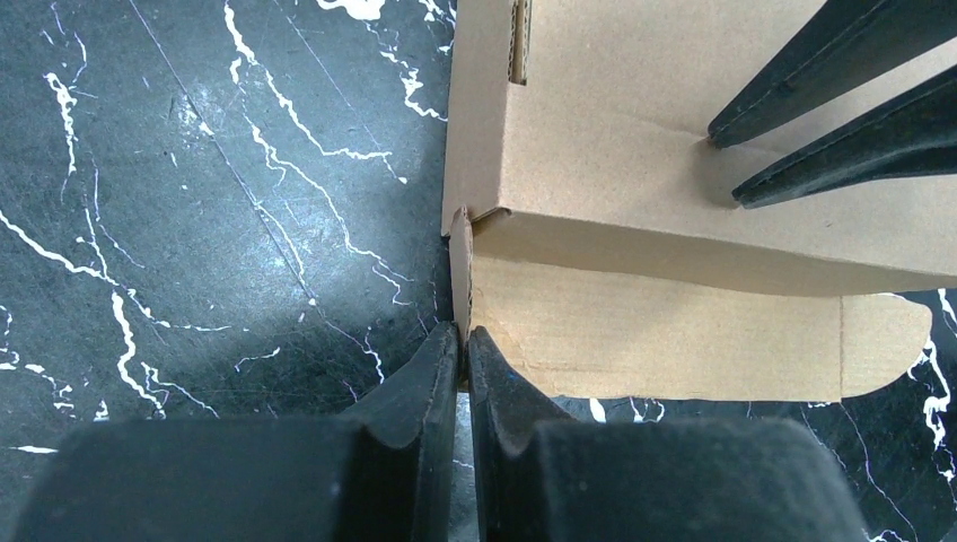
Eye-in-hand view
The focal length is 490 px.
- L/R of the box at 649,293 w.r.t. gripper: Right
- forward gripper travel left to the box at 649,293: 0.029 m
